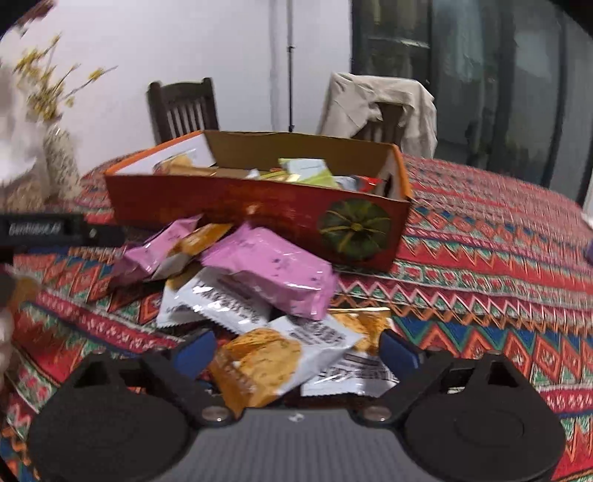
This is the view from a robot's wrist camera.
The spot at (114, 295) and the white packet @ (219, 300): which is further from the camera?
The spot at (114, 295).
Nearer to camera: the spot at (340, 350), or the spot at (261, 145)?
The spot at (340, 350).
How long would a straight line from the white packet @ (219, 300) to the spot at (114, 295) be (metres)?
0.126 m.
